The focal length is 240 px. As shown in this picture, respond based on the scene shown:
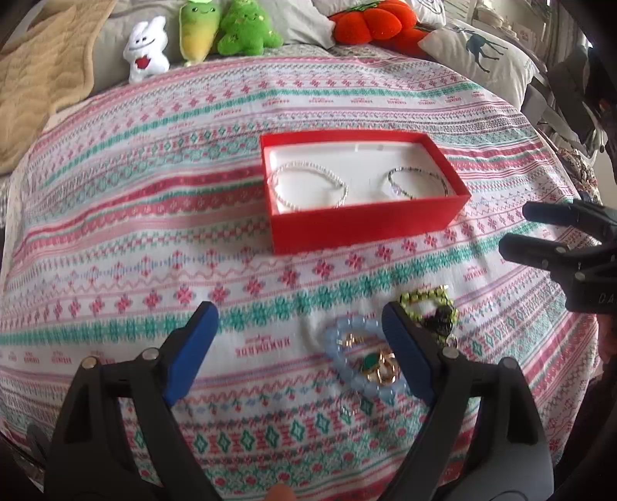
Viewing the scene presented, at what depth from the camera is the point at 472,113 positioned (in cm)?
32.2

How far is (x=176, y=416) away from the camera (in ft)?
0.392

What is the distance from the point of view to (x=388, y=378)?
0.145 m

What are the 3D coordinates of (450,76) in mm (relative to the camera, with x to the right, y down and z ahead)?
(315, -347, 324)

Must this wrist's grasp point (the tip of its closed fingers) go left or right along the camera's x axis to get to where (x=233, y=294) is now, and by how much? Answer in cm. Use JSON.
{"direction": "left", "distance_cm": 5.0}

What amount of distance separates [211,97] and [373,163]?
0.273 metres

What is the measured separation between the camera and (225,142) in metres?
0.246

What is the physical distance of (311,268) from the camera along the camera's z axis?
19.1 centimetres

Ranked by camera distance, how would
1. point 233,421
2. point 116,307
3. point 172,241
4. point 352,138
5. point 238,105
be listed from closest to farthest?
1. point 233,421
2. point 116,307
3. point 172,241
4. point 352,138
5. point 238,105

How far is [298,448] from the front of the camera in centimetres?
11.3

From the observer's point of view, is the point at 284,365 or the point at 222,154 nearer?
the point at 284,365

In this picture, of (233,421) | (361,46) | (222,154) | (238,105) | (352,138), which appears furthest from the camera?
(361,46)

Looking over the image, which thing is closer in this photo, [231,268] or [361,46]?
[231,268]

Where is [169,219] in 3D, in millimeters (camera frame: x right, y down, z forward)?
(-123, -23, 203)

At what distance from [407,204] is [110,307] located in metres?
0.249

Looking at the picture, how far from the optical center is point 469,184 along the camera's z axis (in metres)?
0.250

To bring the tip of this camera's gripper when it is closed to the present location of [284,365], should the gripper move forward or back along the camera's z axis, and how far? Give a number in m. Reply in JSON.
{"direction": "forward", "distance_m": 0.022}

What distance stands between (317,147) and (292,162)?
1.20 inches

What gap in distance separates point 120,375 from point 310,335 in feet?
0.431

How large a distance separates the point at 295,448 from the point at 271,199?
0.175 metres

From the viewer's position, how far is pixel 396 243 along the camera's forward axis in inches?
8.09

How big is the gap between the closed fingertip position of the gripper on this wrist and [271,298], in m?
0.049

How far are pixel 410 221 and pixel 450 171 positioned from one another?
0.242 ft

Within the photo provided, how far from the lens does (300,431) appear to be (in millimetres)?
122

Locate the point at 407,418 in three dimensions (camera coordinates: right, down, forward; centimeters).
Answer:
(7.9, 12.7, 12.4)

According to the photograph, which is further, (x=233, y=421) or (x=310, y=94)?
(x=310, y=94)

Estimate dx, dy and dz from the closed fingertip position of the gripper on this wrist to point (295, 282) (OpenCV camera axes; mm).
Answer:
(-2, -5, 53)
